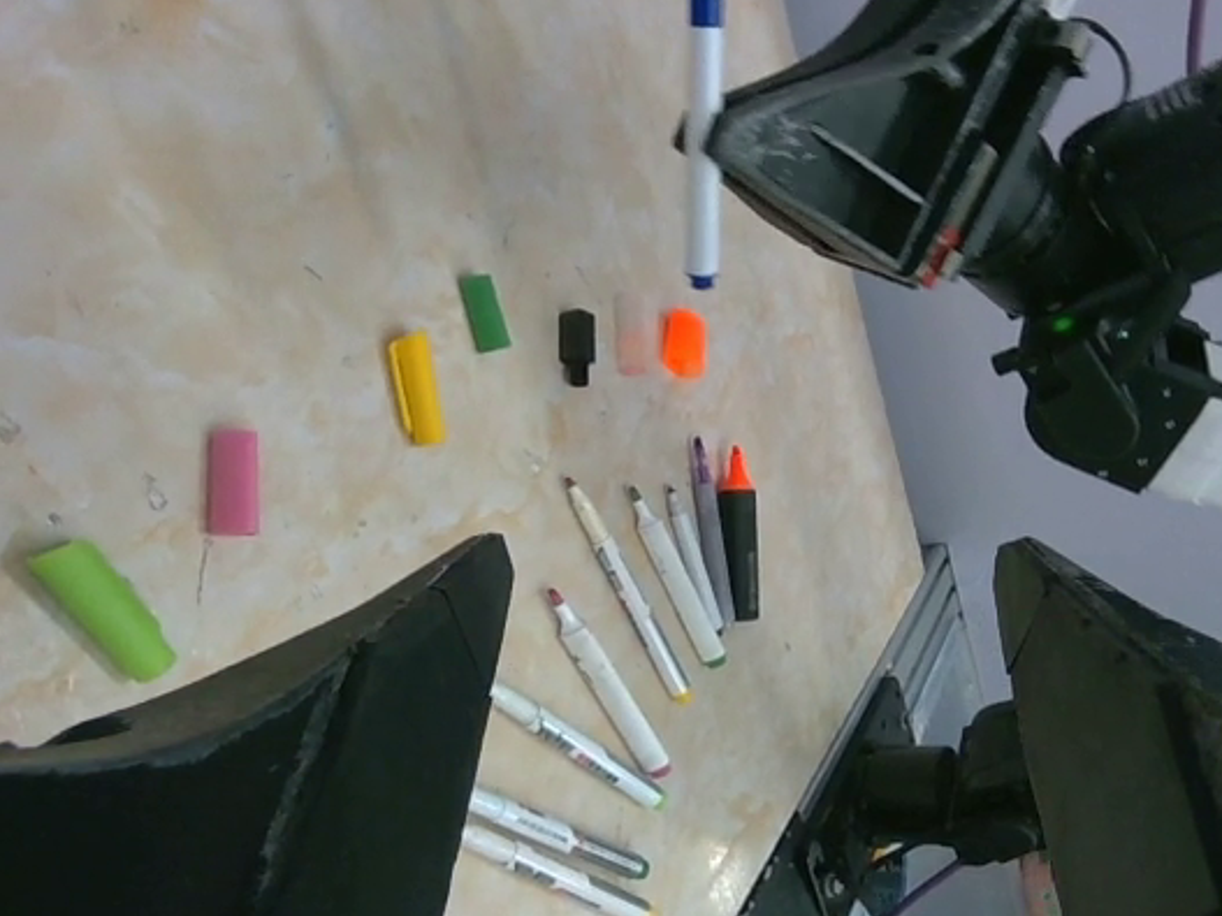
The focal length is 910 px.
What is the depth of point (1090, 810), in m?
0.11
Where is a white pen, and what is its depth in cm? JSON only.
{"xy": [594, 529], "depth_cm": 40.8}
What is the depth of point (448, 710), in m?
0.12
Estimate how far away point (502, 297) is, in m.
0.38
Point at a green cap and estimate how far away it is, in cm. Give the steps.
Location: (96, 594)
Endpoints: (55, 551), (164, 671)
Span in the image = sqrt((164 - 55)^2 + (671 - 551)^2) = 162 px
Real span: about 4.0 cm
Depth = focal length * real span / span in the image = 910 * 4.0 / 162 = 22.5 cm
